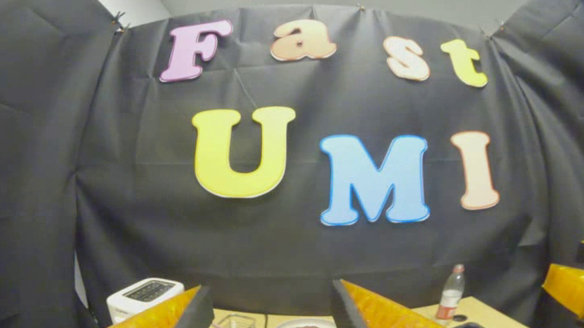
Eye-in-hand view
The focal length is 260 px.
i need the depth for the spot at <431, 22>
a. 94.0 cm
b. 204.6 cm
a. 94.0 cm
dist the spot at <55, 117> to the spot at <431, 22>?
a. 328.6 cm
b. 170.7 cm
b. 170.7 cm
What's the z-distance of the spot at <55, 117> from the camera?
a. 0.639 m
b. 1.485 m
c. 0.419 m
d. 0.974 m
a. 0.639 m
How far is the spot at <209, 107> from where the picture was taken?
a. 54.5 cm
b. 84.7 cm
b. 84.7 cm
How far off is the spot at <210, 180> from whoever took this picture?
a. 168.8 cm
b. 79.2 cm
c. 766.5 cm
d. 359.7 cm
b. 79.2 cm
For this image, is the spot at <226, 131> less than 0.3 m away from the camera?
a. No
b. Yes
a. No
